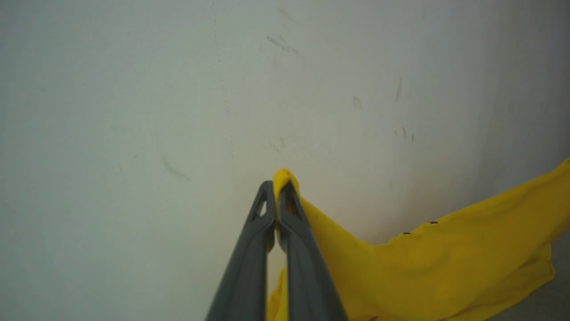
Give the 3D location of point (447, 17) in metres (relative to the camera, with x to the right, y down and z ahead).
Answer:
(0.181, -0.151, 0.233)

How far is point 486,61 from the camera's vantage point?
0.273m

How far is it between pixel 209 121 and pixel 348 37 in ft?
0.500

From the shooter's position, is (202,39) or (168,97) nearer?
(168,97)

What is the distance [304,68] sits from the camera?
20.2cm

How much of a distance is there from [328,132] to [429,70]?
5.58 inches

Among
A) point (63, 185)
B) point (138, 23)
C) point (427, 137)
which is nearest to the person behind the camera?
point (63, 185)

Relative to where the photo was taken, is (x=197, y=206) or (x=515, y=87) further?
(x=515, y=87)

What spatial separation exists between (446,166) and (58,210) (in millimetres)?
445

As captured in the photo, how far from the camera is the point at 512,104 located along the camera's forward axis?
1.044 feet

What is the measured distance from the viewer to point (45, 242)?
18.3 centimetres

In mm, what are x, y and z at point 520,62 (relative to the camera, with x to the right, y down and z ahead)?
(342, -133, 296)

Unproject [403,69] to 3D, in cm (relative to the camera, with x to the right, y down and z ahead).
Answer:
(13.0, -9.2, 23.5)

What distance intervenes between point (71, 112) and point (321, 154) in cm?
24.1

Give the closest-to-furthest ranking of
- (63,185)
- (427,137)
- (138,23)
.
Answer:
(63,185) < (138,23) < (427,137)

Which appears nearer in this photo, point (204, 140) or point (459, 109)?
point (204, 140)

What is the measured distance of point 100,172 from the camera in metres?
0.178

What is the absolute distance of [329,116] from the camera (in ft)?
0.739

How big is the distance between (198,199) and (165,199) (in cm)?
2.9

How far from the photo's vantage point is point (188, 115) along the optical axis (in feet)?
0.631

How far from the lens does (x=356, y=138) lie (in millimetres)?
245

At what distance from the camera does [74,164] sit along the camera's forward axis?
0.172 metres

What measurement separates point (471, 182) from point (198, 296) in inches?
16.98
